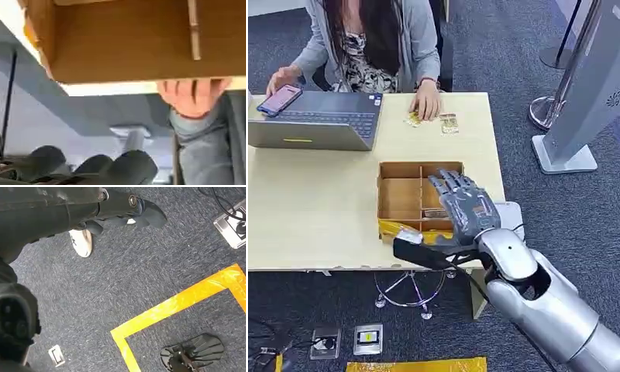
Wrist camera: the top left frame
deeper of the point at (202, 154) and the point at (179, 23) ... the point at (202, 154)
the tray at (234, 18) depth ... 27.2 centimetres
the point at (137, 52) depth ... 27.5 centimetres
the point at (36, 15) distance from lens ... 25.9 centimetres
distance between the point at (202, 154) and the tray at (234, 18) ... 58.3 centimetres
3D dist the point at (179, 23) to the point at (36, 15) ... 9.3 centimetres
range to the point at (213, 57) ... 26.5 centimetres
the point at (213, 57) / the point at (137, 52) distance ... 4.6 centimetres
